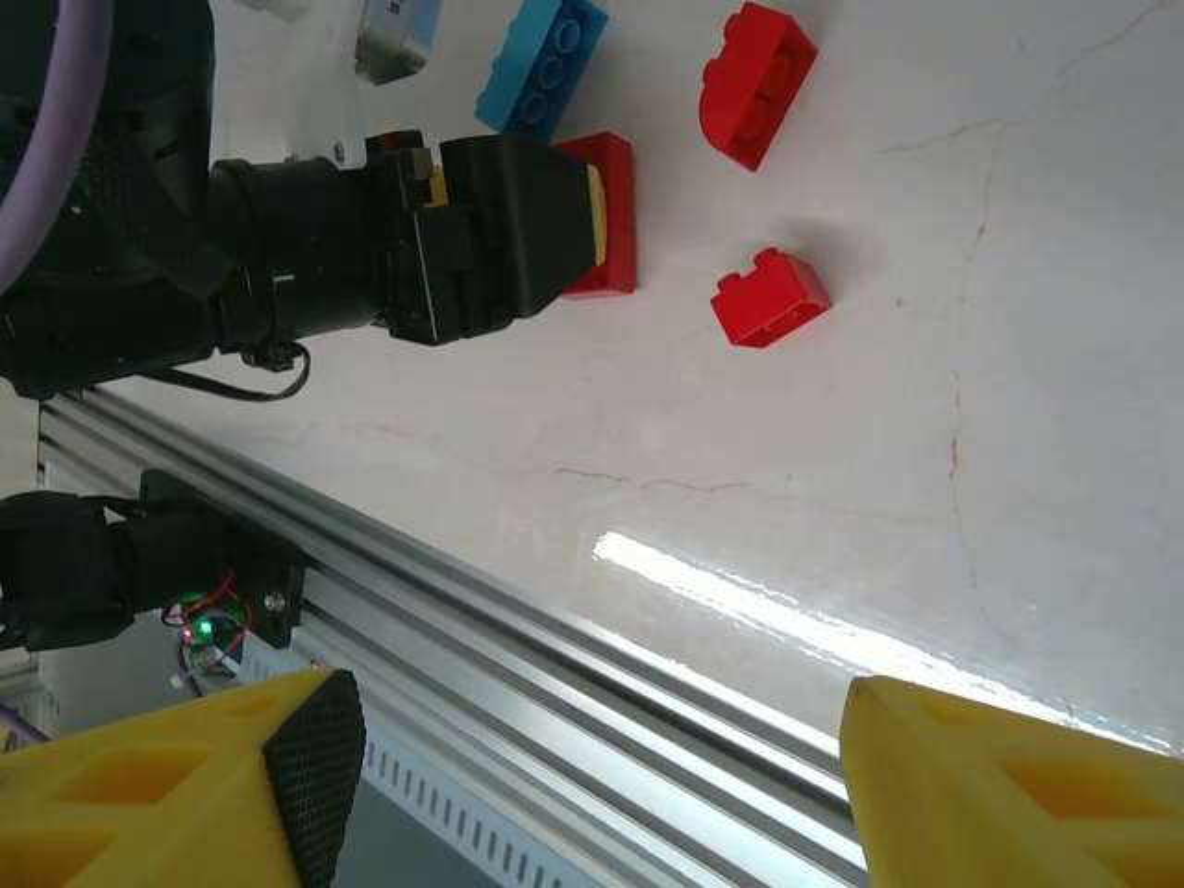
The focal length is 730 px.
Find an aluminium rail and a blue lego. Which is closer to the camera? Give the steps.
Aluminium rail: at (557, 613), depth ≈ 35.4 cm
Blue lego: at (541, 61), depth ≈ 30.6 cm
Compare the depths: 30.6 < 35.4
Answer: blue lego
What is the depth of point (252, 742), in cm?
7.0
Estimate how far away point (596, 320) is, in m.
0.33
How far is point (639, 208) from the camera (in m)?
0.31
